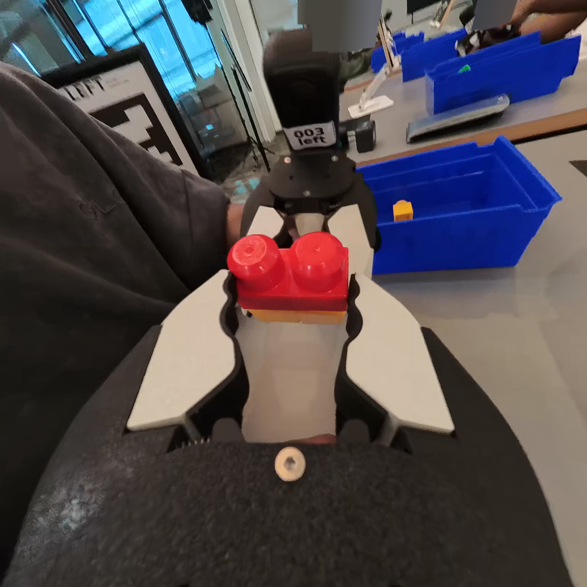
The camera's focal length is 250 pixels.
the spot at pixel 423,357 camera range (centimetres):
7.8
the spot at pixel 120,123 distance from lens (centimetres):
54.2
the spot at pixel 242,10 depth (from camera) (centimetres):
368.0
